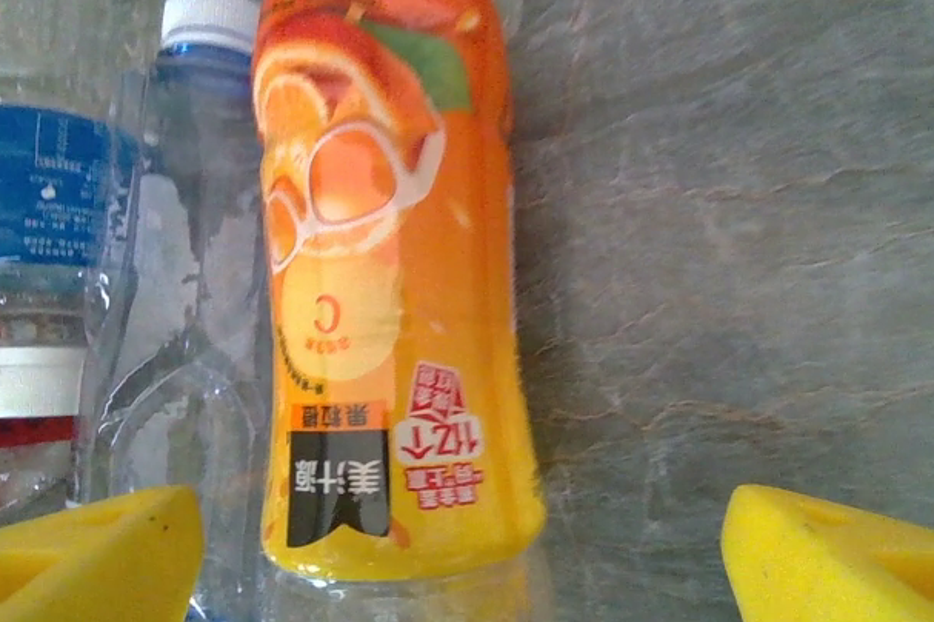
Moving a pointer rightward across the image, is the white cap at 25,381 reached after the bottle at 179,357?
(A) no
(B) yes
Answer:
(A) no
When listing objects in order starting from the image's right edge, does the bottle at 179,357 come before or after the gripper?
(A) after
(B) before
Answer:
(A) after
